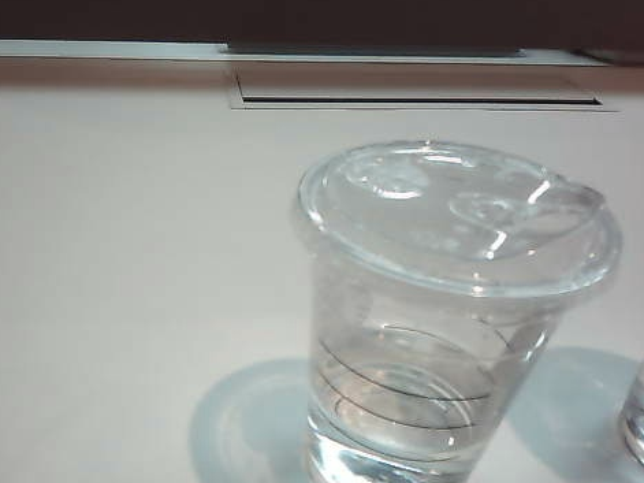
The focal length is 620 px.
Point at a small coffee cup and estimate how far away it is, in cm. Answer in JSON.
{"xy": [436, 346], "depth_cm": 18.0}
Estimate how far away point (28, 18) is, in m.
0.67
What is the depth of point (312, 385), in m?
0.23
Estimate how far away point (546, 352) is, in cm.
33.0
